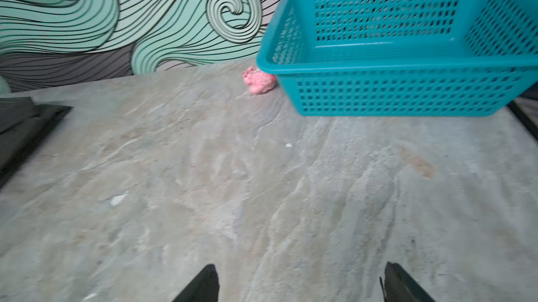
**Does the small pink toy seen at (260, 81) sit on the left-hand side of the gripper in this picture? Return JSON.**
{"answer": true}

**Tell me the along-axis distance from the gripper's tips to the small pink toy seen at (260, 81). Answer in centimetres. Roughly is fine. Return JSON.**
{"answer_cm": 33}

